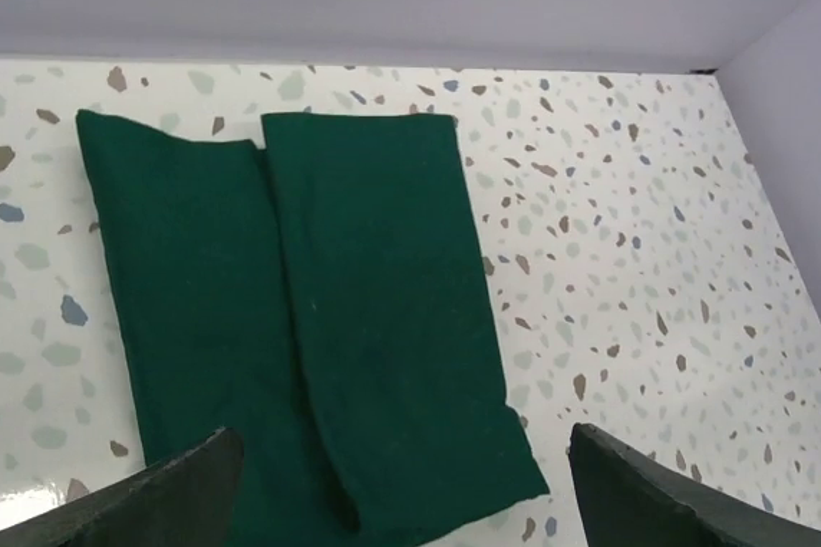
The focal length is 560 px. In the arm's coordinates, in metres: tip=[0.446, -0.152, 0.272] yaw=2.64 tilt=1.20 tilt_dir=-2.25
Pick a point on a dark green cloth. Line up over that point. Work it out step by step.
Dark green cloth: at (381, 434)
Spot straight below the gripper: (264, 483)
Error right in the image ≈ 0.078 m
Error up in the image ≈ 0.037 m
Image right, in the arm's axes = (cos(yaw), sin(yaw)) = (cos(2.64), sin(2.64)) = (-0.877, 0.481)
Image up, in the arm's axes = (-sin(yaw), cos(yaw)) = (-0.481, -0.877)
Move = error right × image right + error up × image up = 0.078 × (-0.877, 0.481) + 0.037 × (-0.481, -0.877) = (-0.086, 0.005) m
Goal = tip + move = (0.446, -0.152) + (-0.086, 0.005) = (0.360, -0.147) m
Distance to move = √((-0.086)² + 0.005²) = 0.086 m
Lined up already (within 0.02 m)? 0.086 ≥ 0.02, so no
